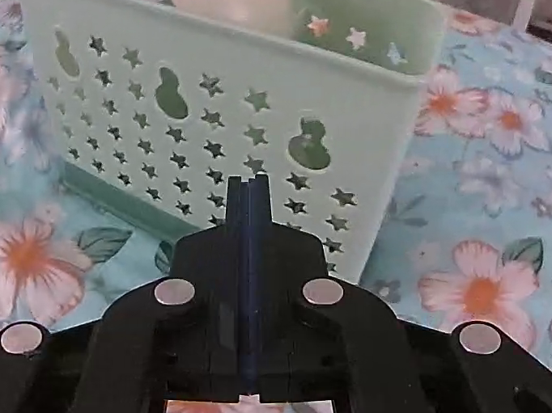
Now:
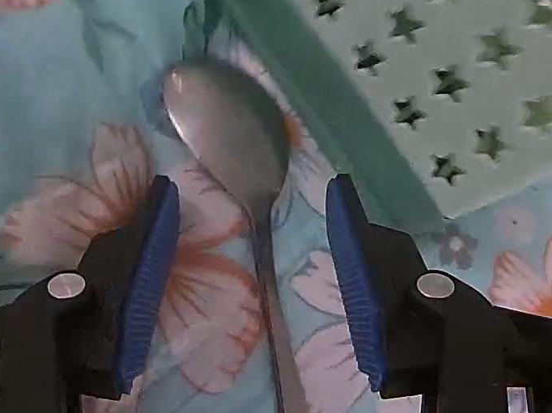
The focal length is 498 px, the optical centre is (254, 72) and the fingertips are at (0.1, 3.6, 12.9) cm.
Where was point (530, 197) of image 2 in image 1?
[425, 232]
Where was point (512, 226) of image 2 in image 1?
[422, 257]
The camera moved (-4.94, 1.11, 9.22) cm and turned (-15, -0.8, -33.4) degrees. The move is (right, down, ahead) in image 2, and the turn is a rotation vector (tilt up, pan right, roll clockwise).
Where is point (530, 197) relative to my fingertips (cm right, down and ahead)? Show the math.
Match in image 1: (425, 232)
Lens distortion: too large to triangulate
Depth by eye ≈ 14.5 cm
Right of the camera ≈ 9.3 cm
Down from the camera ≈ 4.2 cm
From the fingertips = (right, down, depth) − fingertips = (9.3, 4.2, 14.5) − (0.1, 3.6, 12.9) = (9.2, 0.6, 1.6) cm
Between the fingers? no
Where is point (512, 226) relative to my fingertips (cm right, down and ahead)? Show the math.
Match in image 1: (422, 257)
Lens distortion: too large to triangulate
Depth by eye ≈ 13.6 cm
Right of the camera ≈ 8.1 cm
Down from the camera ≈ 4.9 cm
From the fingertips = (right, down, depth) − fingertips = (8.1, 4.9, 13.6) − (0.1, 3.6, 12.9) = (8.0, 1.3, 0.7) cm
Between the fingers? no
